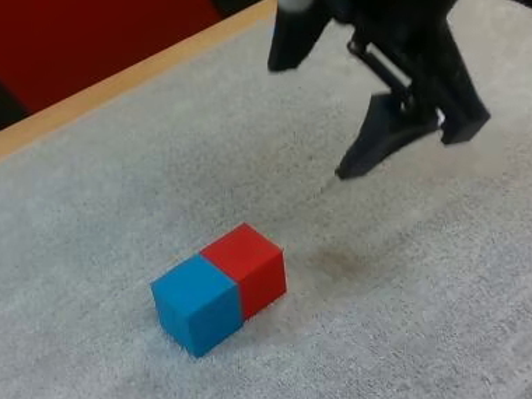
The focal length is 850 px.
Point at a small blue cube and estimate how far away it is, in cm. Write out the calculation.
Position in the image: (198, 300)
Opposite edges: (172, 269), (223, 338)
Size in pixels = sqrt((223 - 172)^2 + (338 - 269)^2) = 86 px
Actual size: about 5.2 cm
Distance = focal length * actual size / size in pixels = 850 * 5.2 / 86 = 51.4 cm
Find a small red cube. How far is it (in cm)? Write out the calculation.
Position in the image: (242, 254)
Opposite edges: (229, 232), (273, 300)
Size in pixels = sqrt((273 - 229)^2 + (300 - 232)^2) = 81 px
Actual size: about 5.1 cm
Distance = focal length * actual size / size in pixels = 850 * 5.1 / 81 = 53.5 cm
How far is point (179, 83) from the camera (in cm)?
72.9
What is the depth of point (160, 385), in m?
0.503
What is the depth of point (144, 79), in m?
0.739
